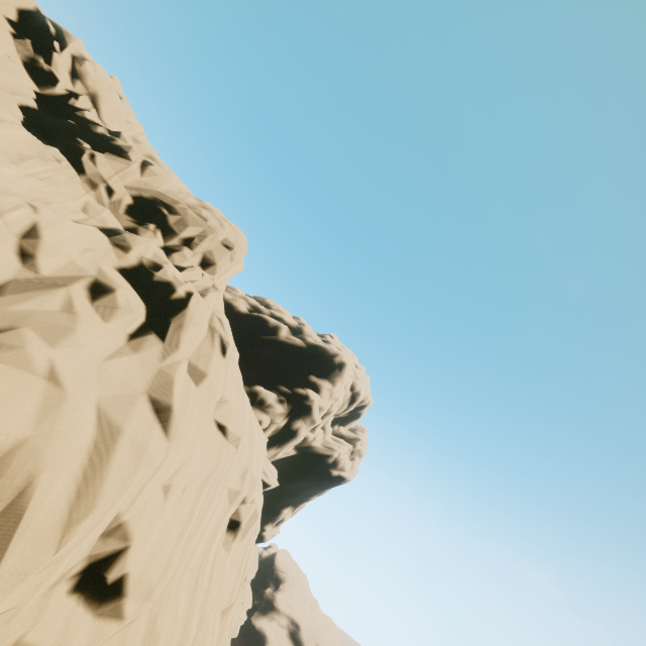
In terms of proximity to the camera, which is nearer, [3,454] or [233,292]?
[3,454]

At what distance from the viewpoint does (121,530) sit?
7.12 meters

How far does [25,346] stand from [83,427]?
2.02 metres

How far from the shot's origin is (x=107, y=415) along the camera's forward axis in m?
7.23

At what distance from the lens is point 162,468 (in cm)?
781

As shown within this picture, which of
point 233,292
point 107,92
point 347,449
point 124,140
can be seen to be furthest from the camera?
point 347,449

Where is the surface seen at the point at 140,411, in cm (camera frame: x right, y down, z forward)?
(-445, 216, 789)

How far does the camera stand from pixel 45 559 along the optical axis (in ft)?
16.5

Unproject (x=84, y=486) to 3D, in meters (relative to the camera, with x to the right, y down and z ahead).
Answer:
(-4.46, 3.04, 6.03)

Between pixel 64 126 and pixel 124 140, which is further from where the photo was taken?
pixel 124 140

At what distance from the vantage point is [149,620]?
8156mm

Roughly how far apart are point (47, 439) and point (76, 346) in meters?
2.29

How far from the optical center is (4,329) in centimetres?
675

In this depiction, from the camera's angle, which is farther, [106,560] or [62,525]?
[106,560]

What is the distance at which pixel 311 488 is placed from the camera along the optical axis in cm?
3916

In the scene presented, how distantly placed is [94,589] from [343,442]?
35.0m

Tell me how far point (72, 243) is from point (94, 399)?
220 inches

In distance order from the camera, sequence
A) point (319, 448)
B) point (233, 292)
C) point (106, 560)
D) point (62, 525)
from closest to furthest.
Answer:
point (62, 525) < point (106, 560) < point (233, 292) < point (319, 448)

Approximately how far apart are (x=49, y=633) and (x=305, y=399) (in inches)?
927

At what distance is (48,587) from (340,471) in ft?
115

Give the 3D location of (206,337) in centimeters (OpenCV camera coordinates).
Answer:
(-432, 54, 1198)

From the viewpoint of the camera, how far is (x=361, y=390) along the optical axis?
40500mm

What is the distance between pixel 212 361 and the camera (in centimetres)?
1121
